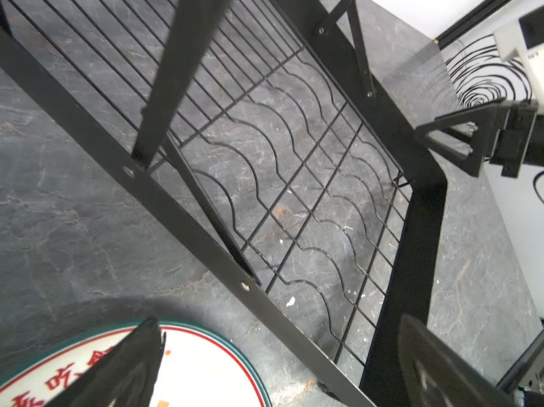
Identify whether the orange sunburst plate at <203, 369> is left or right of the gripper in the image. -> left
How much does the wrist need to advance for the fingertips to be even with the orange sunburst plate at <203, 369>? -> approx. 4.0 cm
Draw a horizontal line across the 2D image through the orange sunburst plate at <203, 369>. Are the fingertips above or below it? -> above
